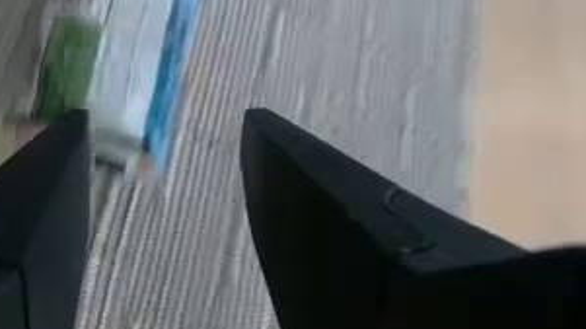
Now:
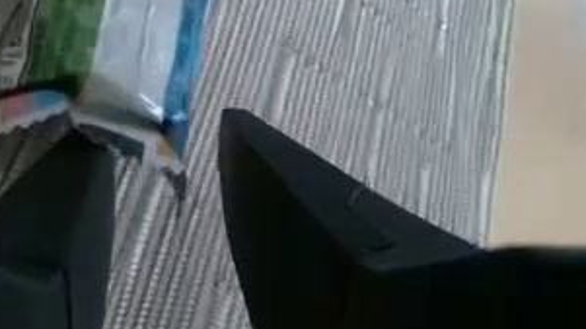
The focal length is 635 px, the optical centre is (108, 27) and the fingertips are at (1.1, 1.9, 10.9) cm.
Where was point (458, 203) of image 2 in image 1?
[440, 118]
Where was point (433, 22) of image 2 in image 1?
out of view
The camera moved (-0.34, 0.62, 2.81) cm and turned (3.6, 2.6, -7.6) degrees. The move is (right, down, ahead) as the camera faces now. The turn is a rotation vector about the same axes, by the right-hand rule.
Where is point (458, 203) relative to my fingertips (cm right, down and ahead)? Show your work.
In image 1: (440, 118)
Lens distortion: small
Without the rotation = (440, 118) rotated by (-3.6, -2.6, 7.6) degrees = (391, 198)
Disparity in x = 391 - 458 = -67 px
Pixels from centre = 391 - 108 = 283 px
Depth = (focal length × move right - pixels from centre × move ahead) / disparity = (635 × (-0.34) - 283 × 2.81) / (-67) = (-215.9 - 795.23) / (-67) = -1011.13 / (-67) = 15.1 cm
Right of the camera = (x - centre x) × depth / focal length = (458 - 108) × 15.1 / 635 = 8.3 cm
Down from the camera = (y - centre y) × depth / focal length = (203 - 27) × 15.1 / 635 = 4.2 cm
Offset = (right, down, depth) - fingertips = (8.3, 4.2, 15.1) - (1.1, 1.9, 10.9) = (7.2, 2.3, 4.2) cm
Between the fingers? no
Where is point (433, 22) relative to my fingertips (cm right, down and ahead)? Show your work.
In image 1: out of view, so can't triangulate
Estimated depth ≈ 17.4 cm
Right of the camera = (x - centre x) × depth / focal length = (433 - 108) × 17.4 / 635 = 8.9 cm
Down from the camera = (y - centre y) × depth / focal length = (22 - 27) × 17.4 / 635 = -0.1 cm
Offset = (right, down, depth) - fingertips = (8.9, -0.1, 17.4) - (1.1, 1.9, 10.9) = (7.8, -2.0, 6.5) cm
Between the fingers? no
